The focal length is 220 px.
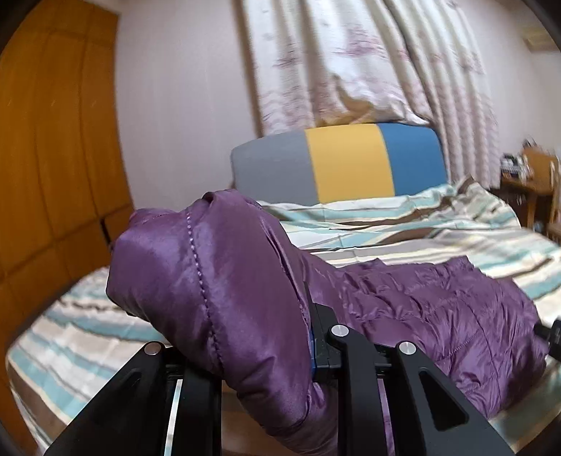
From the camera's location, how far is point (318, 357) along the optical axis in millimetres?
66

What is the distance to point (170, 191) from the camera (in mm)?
1416

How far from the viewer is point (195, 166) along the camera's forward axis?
1345 millimetres

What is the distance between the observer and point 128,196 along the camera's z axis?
1.413 metres

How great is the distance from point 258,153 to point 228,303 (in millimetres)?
1042

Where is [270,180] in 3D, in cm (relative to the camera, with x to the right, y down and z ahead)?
(-4.7, -22.2, 102.4)

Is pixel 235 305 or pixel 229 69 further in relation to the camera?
pixel 229 69

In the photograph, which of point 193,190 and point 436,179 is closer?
point 436,179

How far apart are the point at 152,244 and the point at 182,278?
0.053 ft

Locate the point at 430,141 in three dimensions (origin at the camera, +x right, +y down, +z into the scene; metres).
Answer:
(0.821, -0.481, 0.958)

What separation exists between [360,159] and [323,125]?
301 mm

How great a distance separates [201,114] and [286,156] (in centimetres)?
69.6

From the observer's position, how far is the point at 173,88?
117.4 cm

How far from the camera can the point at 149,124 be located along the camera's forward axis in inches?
49.81

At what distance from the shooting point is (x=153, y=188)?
1.417 metres

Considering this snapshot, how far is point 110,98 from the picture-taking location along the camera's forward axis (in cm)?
112.5

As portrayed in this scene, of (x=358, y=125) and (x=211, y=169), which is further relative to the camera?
(x=211, y=169)
